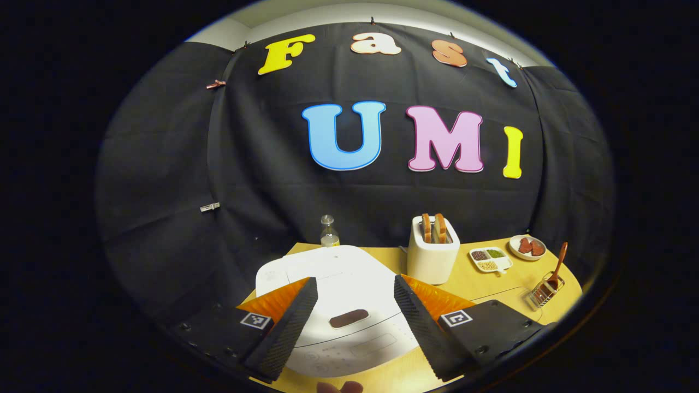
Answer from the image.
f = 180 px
Who is nearer to the camera, the surface at (230,243) or the surface at (223,115)? Use a full sentence.

Between the surface at (230,243) and the surface at (223,115), the lens is nearest to the surface at (223,115).

depth from camera for the surface at (243,225)
Use cm. Use a full sentence.

Along the camera's viewing axis, the surface at (243,225) is 74.8 cm out.

I need to know which is nearer the camera, the surface at (480,246) or the surface at (267,131). Use a full sentence.

Comparing how far the surface at (480,246) and the surface at (267,131) are from the camera, the nearer is the surface at (480,246).

Depth estimate for the surface at (336,211), please. Use cm. Use a full sentence.

From the lens, the surface at (336,211) is about 72.9 cm away.

In this image, is the surface at (217,146) over 42 cm away from the camera? Answer yes or no.

yes

